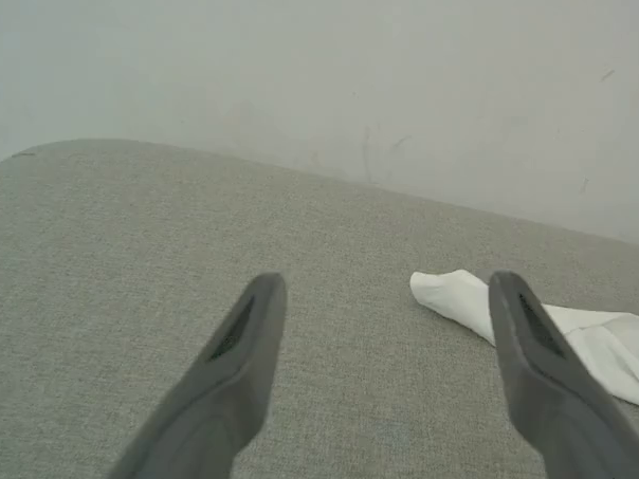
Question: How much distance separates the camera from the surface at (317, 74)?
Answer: 56.8 cm

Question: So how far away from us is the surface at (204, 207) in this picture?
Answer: 39.0 cm

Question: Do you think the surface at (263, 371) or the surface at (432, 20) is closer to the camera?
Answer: the surface at (263, 371)

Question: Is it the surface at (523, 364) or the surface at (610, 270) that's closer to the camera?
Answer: the surface at (523, 364)

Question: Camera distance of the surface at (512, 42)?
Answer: 50.8 cm

